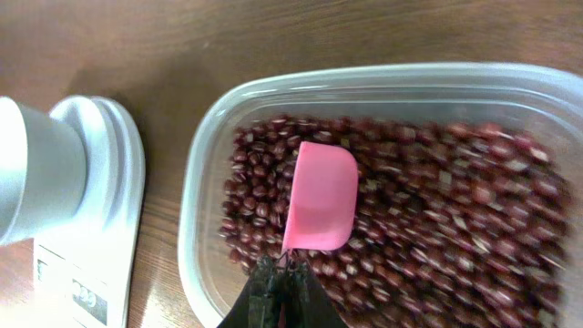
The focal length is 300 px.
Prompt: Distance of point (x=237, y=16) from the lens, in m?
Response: It's about 0.240 metres away.

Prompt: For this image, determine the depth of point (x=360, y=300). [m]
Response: I'd say 0.128 metres.

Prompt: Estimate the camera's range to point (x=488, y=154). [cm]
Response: About 10.9 centimetres from the camera.

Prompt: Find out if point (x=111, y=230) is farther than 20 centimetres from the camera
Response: Yes

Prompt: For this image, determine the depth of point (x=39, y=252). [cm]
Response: I'd estimate 32.0 centimetres.

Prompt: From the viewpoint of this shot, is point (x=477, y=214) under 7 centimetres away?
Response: No

